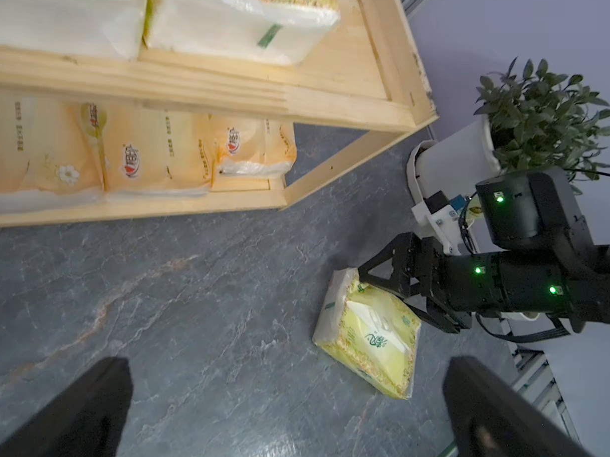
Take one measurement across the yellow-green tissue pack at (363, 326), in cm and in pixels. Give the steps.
Actual size ≈ 13.4 cm
Endpoints: (325, 298), (414, 363)
Apparent size = sqrt((414 - 325)^2 + (363 - 298)^2) = 110 px
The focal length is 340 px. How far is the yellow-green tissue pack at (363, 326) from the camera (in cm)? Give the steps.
Depth = focal length * actual size / apparent size = 340 * 13.4 / 110 = 41.4 cm
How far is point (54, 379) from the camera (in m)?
0.27
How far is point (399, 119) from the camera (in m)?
0.24
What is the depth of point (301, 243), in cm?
42.6
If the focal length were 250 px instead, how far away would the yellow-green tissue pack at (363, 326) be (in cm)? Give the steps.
Depth = focal length * actual size / apparent size = 250 * 13.4 / 110 = 30.5 cm
